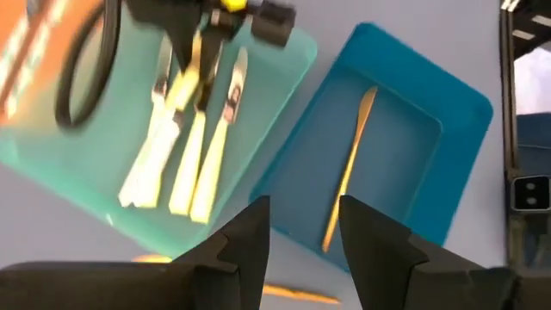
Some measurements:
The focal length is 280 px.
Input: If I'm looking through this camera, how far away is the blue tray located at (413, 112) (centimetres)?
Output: I'd say 37.1 centimetres.
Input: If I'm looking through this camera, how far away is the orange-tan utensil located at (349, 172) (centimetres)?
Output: I'd say 33.2 centimetres.
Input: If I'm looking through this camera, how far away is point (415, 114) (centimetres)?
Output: I'd say 37.0 centimetres.
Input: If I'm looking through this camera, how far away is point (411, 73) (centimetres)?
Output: I'd say 34.3 centimetres.
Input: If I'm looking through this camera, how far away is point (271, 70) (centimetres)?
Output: I'd say 35.0 centimetres.
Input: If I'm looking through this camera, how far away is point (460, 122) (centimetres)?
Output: I'd say 33.9 centimetres.
